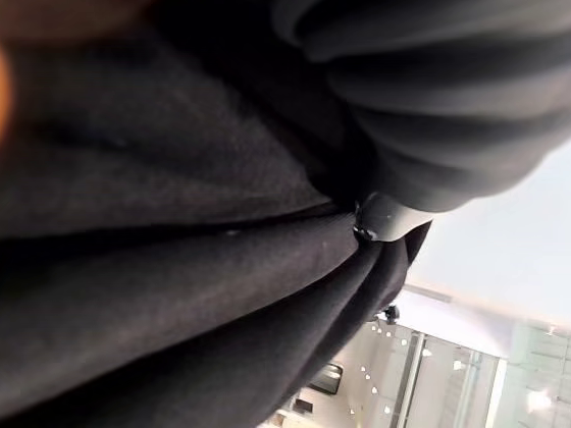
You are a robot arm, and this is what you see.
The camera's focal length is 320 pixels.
Is the point at [162, 174] set back farther from the camera than the point at [378, 199]? no
Please determine how far apart the point at [252, 143] and the point at [259, 154] are. Roughly is fine. Reply in plain English. About 3 mm, straight-line.
Report the depth value at the point at [482, 172]. Roughly is fine. Reply in plain English. Approximately 71 mm.
Find the distance between the point at [162, 174] and the point at [457, 175]. Roughly is fine. Reply in plain English. About 63 mm, straight-line.
